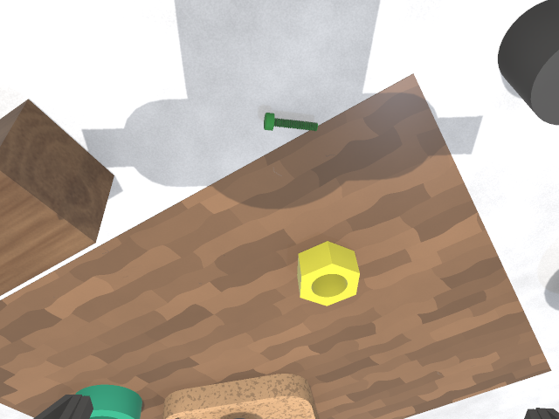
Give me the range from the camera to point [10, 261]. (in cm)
approximately 20.5 centimetres

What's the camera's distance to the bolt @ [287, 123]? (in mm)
approximately 217 millimetres

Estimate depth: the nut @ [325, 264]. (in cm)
approximately 26.5 centimetres

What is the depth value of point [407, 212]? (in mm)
approximately 266 millimetres

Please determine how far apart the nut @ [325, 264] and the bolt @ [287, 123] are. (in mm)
approximately 85 millimetres

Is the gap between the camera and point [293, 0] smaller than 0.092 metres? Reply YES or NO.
NO

